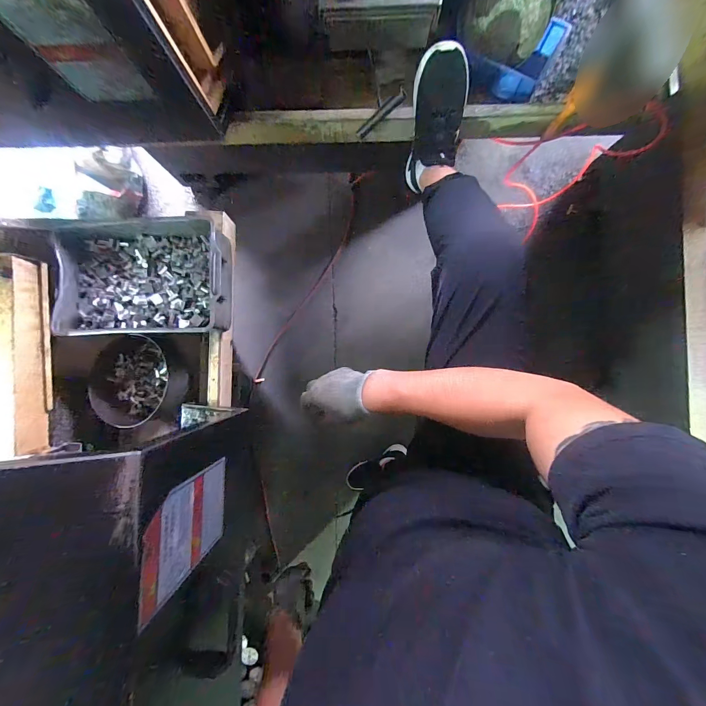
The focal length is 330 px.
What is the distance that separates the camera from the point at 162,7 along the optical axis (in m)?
0.48

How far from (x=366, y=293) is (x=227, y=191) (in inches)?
28.04

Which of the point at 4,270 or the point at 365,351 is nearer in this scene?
the point at 4,270

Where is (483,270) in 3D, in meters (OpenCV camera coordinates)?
(0.163, -0.104, 0.419)

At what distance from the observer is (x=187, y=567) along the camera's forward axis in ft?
1.35

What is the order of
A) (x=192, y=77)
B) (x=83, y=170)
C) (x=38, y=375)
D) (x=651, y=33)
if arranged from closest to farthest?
(x=192, y=77) → (x=38, y=375) → (x=651, y=33) → (x=83, y=170)

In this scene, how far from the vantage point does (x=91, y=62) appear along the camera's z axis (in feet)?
1.63

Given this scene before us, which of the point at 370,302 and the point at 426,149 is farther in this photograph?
the point at 370,302

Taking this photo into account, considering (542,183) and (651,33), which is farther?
(542,183)

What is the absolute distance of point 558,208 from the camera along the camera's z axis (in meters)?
1.43

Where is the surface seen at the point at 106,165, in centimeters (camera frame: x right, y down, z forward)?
(-101.7, -77.5, 138.0)

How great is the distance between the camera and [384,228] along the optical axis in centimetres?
143.0

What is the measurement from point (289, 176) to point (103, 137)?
736 millimetres

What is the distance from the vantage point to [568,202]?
1388 mm

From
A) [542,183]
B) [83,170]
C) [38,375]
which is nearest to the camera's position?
[38,375]

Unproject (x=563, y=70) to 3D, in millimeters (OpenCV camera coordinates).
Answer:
(536, -722, 853)

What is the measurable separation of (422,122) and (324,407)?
0.64m

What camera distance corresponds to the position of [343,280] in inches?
59.74

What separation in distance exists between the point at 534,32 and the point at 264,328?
1.31 meters

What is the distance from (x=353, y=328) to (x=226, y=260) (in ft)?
2.92

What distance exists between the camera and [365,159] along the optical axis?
53.09 inches

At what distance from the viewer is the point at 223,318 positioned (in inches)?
26.87

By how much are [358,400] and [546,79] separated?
0.99 m
